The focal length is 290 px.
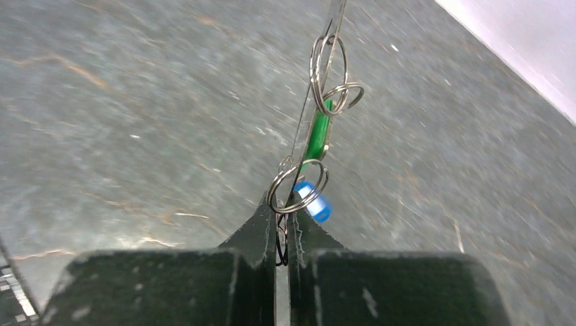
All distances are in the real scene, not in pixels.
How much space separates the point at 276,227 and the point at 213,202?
249 millimetres

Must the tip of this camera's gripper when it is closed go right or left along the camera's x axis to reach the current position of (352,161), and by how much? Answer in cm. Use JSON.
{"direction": "right", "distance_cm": 8.7}

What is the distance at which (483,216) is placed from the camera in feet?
1.250

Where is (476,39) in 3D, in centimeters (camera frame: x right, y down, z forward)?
(32.6, -21.5, 50.0)

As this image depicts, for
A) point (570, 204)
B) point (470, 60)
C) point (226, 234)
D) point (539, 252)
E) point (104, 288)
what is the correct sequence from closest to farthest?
1. point (104, 288)
2. point (226, 234)
3. point (539, 252)
4. point (570, 204)
5. point (470, 60)

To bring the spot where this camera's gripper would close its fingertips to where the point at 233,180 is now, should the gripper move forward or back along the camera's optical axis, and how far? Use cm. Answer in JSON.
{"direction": "forward", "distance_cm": 19.7}

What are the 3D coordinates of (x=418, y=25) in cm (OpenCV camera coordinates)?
(22.2, -23.2, 48.9)

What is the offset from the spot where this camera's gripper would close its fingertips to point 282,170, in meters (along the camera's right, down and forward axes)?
(-0.004, -0.008, 0.209)

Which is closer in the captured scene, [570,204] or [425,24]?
[570,204]

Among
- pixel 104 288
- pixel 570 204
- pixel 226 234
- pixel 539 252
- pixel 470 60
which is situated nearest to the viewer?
pixel 104 288

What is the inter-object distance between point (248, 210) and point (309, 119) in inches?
5.67

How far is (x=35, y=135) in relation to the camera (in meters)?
0.329

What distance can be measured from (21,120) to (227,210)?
10.14 inches

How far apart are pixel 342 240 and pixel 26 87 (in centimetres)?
41.6

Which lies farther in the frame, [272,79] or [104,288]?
[272,79]

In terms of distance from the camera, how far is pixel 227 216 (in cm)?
33.1

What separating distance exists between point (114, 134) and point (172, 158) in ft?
0.244

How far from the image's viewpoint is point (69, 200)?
31.1 centimetres

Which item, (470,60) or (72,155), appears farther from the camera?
(470,60)

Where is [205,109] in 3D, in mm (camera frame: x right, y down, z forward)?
(-103, -69, 373)

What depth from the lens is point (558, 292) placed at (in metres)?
0.360

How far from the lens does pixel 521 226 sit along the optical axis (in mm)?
384

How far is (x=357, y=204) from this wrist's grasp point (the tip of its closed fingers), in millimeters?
230

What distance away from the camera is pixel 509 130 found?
439 millimetres

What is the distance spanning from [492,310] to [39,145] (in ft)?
1.384

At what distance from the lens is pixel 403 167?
1.273 ft

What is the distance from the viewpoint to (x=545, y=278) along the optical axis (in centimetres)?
36.3
